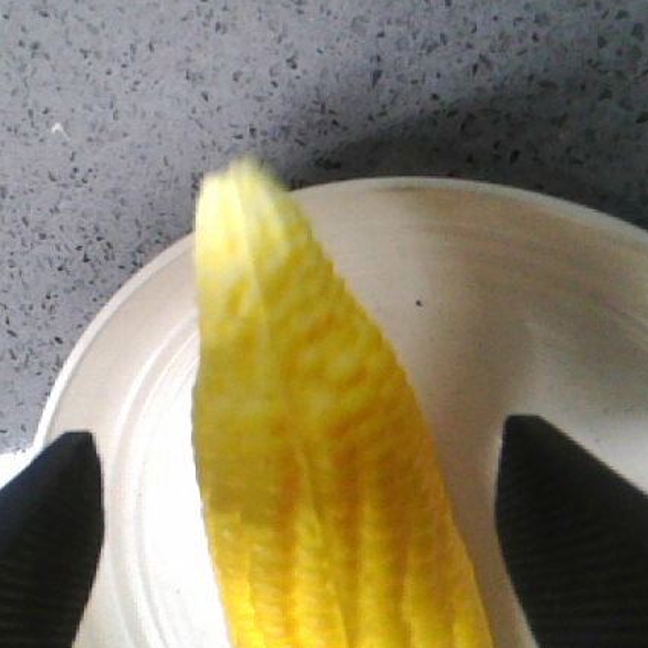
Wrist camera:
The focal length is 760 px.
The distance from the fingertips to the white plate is seven centimetres.
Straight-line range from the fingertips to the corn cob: one centimetre.
